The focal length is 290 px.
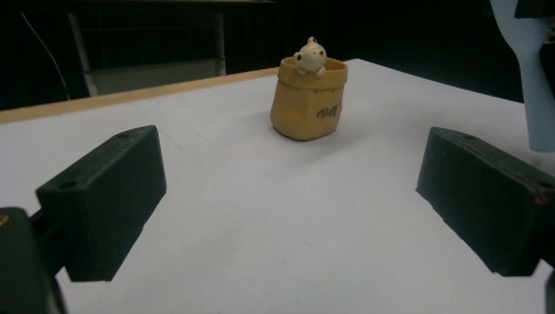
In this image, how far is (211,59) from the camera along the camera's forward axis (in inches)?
72.05

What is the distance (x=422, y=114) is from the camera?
41.5cm

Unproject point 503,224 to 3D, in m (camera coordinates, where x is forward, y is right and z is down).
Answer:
(0.068, 0.054, 0.016)

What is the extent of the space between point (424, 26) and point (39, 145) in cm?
138.6

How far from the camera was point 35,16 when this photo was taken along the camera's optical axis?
3.996 feet

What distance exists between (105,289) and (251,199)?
112 millimetres

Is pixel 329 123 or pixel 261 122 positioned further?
pixel 261 122

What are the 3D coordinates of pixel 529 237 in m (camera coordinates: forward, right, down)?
(0.063, 0.056, 0.018)

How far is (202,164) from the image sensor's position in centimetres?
26.9

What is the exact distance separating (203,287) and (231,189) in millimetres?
91

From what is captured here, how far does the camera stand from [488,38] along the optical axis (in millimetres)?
1043

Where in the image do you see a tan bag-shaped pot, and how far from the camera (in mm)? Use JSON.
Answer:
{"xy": [308, 104], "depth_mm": 296}

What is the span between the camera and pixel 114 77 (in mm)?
1529

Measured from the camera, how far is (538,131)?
0.28 metres

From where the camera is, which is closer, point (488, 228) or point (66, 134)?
point (488, 228)

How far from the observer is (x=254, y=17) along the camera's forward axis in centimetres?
218.7

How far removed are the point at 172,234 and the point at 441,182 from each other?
0.17m

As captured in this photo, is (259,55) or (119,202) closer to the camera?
(119,202)
